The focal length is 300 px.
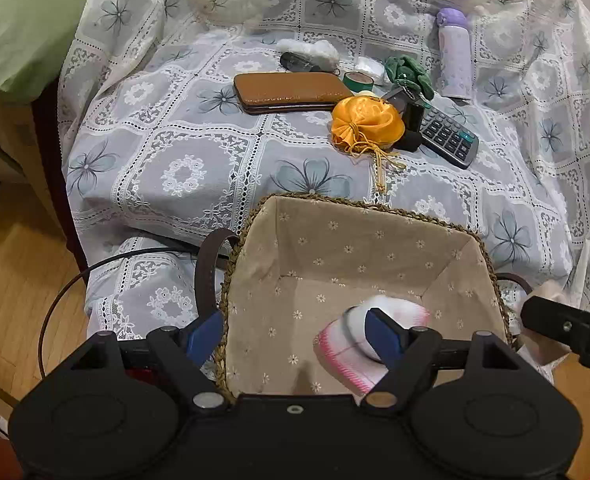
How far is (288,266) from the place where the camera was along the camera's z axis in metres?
0.28

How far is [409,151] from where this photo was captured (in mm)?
304

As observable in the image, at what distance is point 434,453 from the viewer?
0.125 ft

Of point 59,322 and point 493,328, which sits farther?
point 59,322

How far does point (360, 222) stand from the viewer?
25.4 centimetres

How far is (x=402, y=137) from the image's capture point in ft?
0.96

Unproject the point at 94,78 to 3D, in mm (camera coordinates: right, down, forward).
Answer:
(-269, -218, 281)

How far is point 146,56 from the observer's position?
360 millimetres

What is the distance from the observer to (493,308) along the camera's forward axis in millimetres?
212

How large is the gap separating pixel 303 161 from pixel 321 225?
0.06 meters

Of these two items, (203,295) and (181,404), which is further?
(203,295)

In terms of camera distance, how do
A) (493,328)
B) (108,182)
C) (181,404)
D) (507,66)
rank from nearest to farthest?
(181,404) < (493,328) < (108,182) < (507,66)

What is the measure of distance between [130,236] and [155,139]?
104 millimetres

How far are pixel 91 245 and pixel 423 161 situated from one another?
379 mm

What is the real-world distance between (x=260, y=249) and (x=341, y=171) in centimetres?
10.4

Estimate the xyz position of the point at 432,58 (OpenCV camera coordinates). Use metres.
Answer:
(0.264, -0.351, 0.442)

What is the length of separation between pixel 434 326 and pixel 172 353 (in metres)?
0.28

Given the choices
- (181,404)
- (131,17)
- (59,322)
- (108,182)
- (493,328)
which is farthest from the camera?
(59,322)

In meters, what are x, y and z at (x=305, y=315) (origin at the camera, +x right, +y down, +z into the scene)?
(0.009, 0.070, 0.266)

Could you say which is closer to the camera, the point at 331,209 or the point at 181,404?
the point at 181,404

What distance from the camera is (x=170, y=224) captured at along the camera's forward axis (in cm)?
25.6

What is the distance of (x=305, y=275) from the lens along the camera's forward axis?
0.957 ft

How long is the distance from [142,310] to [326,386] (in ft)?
0.53
